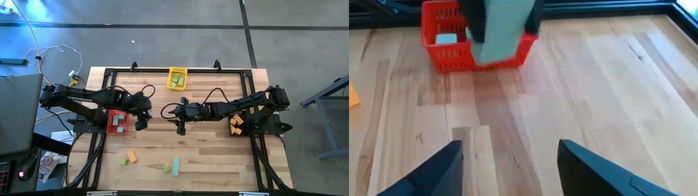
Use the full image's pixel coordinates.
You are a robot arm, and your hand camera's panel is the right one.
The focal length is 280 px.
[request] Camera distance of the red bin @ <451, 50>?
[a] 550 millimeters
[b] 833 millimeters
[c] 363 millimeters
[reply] c
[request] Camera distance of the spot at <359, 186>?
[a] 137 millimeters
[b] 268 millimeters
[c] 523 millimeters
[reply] b
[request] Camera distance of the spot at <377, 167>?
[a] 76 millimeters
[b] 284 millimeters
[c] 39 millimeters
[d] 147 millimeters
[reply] b
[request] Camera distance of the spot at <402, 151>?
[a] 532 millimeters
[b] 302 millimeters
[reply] b
